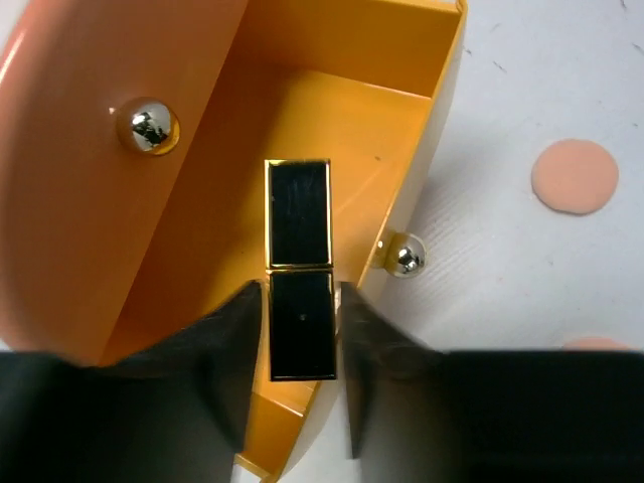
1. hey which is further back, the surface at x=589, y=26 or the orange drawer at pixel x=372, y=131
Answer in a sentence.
Given the surface at x=589, y=26 and the orange drawer at pixel x=372, y=131, the farther one from the lens is the surface at x=589, y=26.
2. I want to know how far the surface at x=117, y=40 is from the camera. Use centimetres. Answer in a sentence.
Looking through the camera, the surface at x=117, y=40 is about 14.1 cm away.
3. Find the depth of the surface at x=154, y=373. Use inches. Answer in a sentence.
From the lens, the surface at x=154, y=373 is about 2.4 in away.
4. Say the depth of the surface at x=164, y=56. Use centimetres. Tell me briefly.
The depth of the surface at x=164, y=56 is 16.2 cm.
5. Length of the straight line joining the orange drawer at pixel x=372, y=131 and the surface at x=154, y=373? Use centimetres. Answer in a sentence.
Taking depth into account, the orange drawer at pixel x=372, y=131 and the surface at x=154, y=373 are 21.6 cm apart.
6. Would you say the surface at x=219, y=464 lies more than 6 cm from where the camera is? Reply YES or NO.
YES
